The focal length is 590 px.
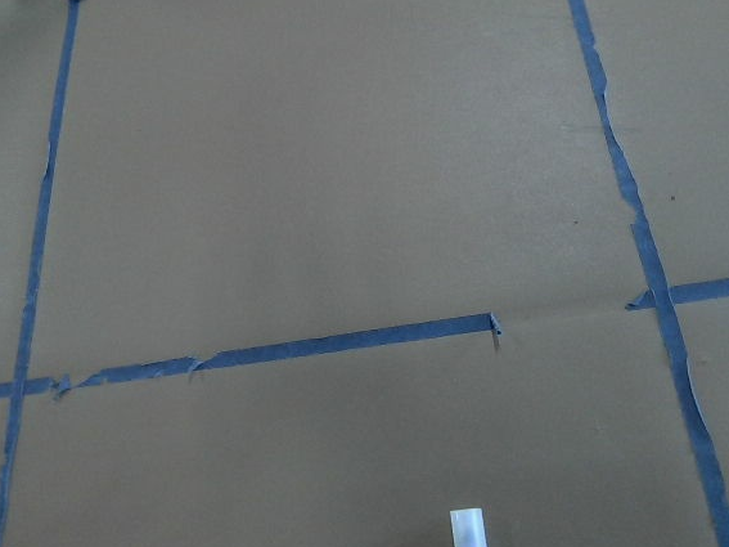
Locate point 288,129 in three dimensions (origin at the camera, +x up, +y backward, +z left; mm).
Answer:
(102, -420, 54)

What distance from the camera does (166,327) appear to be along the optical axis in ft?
1.26

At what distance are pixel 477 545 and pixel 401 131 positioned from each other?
0.25m

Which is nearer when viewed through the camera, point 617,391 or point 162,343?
point 617,391

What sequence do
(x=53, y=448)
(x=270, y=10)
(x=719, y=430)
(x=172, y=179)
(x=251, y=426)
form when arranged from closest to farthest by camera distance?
(x=719, y=430), (x=251, y=426), (x=53, y=448), (x=172, y=179), (x=270, y=10)

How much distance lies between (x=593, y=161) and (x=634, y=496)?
190mm

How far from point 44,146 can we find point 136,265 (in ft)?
0.48

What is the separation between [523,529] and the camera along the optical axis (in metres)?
0.29

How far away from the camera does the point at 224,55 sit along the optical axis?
1.509 feet

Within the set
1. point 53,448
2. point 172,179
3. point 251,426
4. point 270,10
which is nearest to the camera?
point 251,426

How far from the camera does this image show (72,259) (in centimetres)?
41.9

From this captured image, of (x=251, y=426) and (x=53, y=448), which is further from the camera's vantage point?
(x=53, y=448)

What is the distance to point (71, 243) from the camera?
0.42 m

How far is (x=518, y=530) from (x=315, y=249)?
19.9cm

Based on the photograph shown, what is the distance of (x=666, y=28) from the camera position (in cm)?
38.3

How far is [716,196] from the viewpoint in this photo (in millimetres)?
336

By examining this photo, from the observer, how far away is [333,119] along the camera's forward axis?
41.5cm

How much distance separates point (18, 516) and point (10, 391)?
80 mm

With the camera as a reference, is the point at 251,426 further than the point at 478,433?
Yes

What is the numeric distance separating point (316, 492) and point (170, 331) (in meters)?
0.14

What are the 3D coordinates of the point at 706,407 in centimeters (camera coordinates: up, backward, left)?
(-6.7, -29.7, -17.2)

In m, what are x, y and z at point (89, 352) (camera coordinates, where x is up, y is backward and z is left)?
(-0.051, -0.388, 0.179)

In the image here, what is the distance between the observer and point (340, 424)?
335mm
